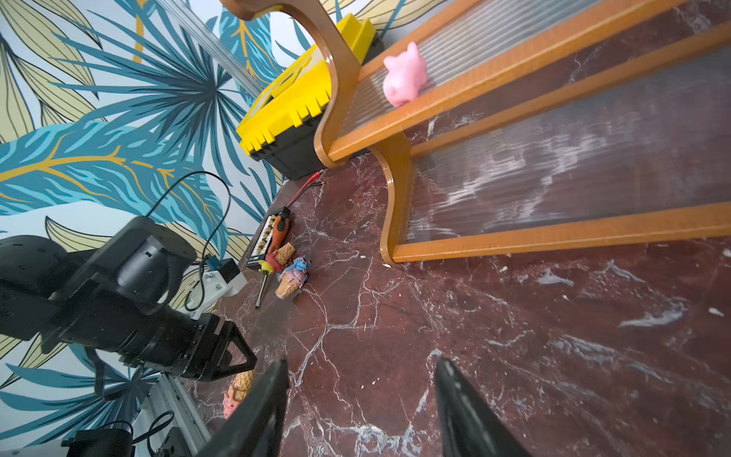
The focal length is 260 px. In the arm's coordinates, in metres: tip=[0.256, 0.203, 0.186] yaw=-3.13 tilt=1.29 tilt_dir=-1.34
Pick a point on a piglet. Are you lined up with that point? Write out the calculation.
Piglet: at (407, 77)
Where the gripper would land if lowered straight down: (497, 431)
Offset right in the image ≈ 0.046 m (measured parallel to the ground, though from here the point appears left of the landing spot)
Offset up in the image ≈ 0.190 m
Image right, in the arm's axes = (cos(yaw), sin(yaw)) = (cos(-3.13), sin(-3.13)) = (-1.000, -0.012)
Image up, in the arm's axes = (-sin(yaw), cos(yaw)) = (0.012, -1.000)
Move = offset right × image right + offset up × image up = 0.046 × (-1.000, -0.012) + 0.190 × (0.012, -1.000) = (-0.044, -0.191) m
Target = tip + move = (0.256, 0.203) + (-0.044, -0.191) = (0.212, 0.012) m
Length of the move = √((-0.044)² + (-0.191)²) = 0.196 m
Lined up (within 0.02 m)? 0.196 ≥ 0.02, so no
